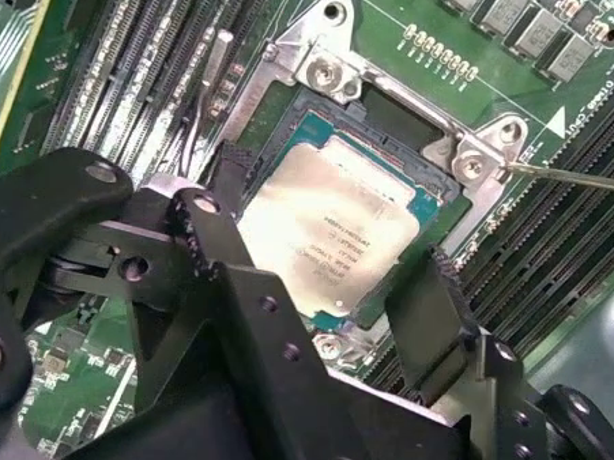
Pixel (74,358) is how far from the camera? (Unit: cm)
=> 18.0 centimetres
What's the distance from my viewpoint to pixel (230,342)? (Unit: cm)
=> 8.2 centimetres
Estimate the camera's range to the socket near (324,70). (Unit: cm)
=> 13.6 centimetres
